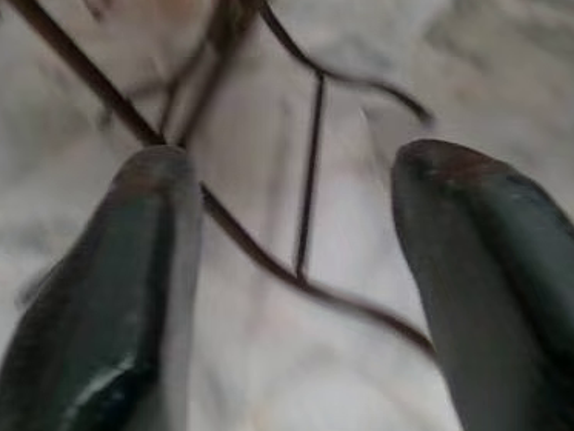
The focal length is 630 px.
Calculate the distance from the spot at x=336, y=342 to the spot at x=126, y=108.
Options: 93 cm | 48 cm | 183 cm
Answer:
48 cm
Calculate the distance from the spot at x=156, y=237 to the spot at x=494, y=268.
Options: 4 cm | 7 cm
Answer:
4 cm
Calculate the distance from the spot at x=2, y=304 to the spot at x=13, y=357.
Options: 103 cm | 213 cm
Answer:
103 cm
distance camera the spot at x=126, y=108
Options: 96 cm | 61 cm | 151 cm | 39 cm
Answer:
61 cm
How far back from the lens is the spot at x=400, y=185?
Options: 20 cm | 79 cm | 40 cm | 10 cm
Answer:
10 cm
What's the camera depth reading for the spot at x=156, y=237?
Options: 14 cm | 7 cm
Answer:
7 cm
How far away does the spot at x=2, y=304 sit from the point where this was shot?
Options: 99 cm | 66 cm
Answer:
99 cm
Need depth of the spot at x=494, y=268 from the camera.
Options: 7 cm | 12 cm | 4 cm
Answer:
7 cm
